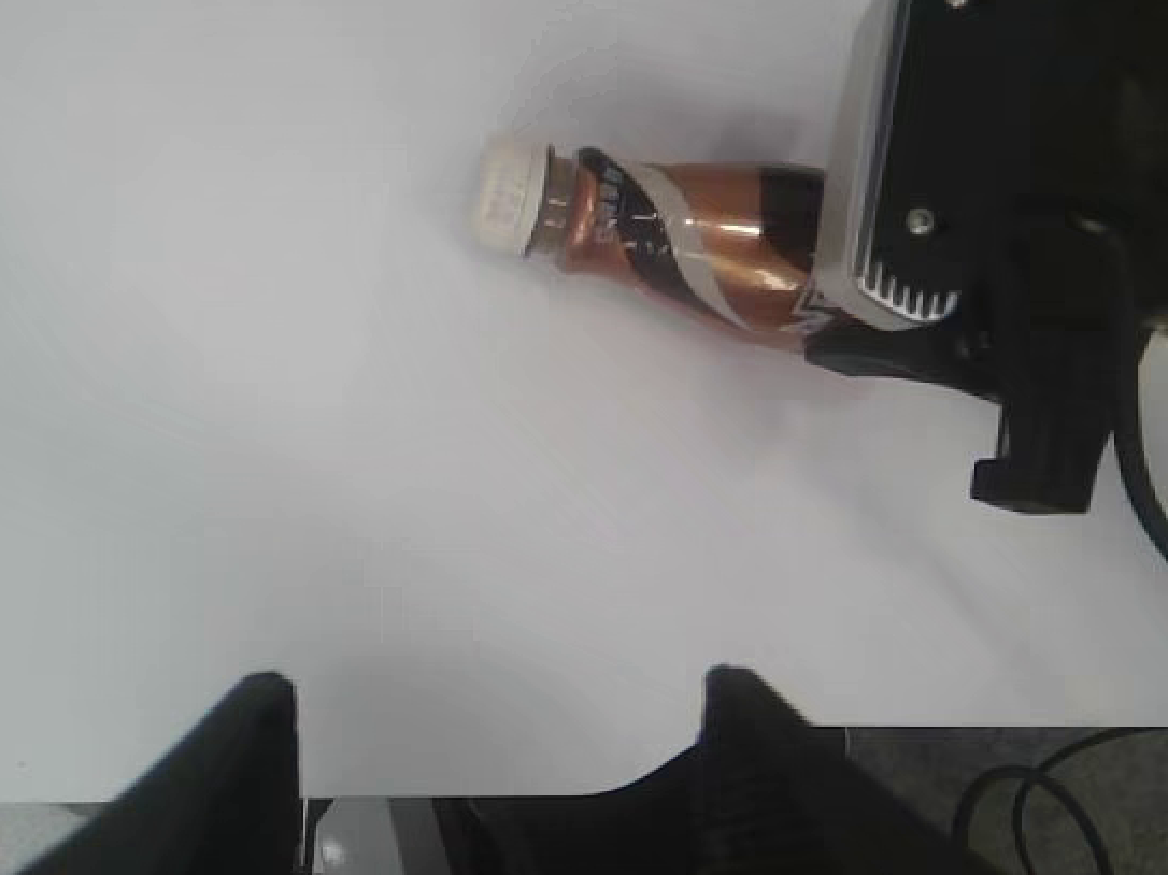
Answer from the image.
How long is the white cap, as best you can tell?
0.031 m
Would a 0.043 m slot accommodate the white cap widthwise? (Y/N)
Y
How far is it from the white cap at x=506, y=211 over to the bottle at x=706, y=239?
0.058 m
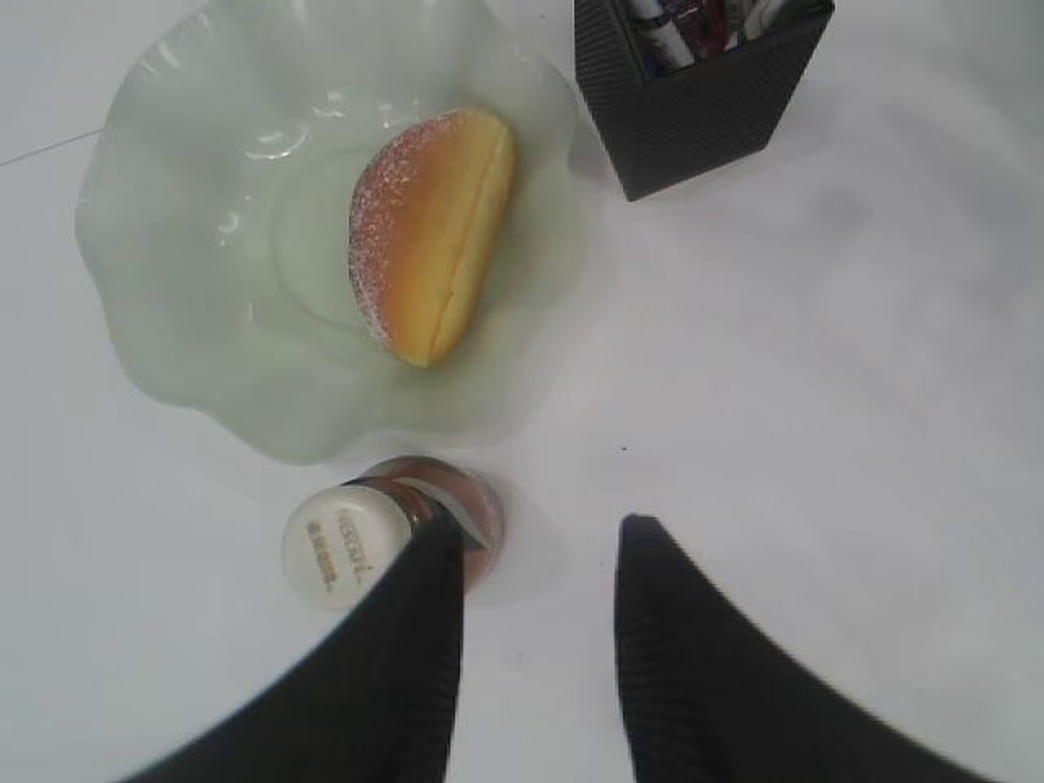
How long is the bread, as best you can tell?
0.106 m
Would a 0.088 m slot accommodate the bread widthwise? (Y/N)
Y
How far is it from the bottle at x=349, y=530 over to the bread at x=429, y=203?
0.165 m
